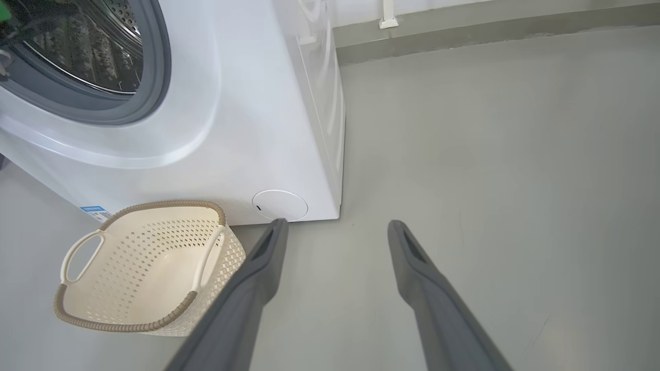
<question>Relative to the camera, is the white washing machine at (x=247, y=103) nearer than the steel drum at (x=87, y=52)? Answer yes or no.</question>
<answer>yes</answer>
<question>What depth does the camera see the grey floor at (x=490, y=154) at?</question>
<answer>Depth: 56.0 centimetres.</answer>
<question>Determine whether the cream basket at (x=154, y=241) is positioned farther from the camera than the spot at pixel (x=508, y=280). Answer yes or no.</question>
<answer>yes</answer>
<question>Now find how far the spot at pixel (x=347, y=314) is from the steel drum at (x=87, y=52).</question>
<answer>About 69.3 centimetres.</answer>
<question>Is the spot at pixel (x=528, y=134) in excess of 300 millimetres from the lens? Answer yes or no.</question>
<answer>yes</answer>
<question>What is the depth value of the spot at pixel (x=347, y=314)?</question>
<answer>40.6 centimetres, roughly.</answer>
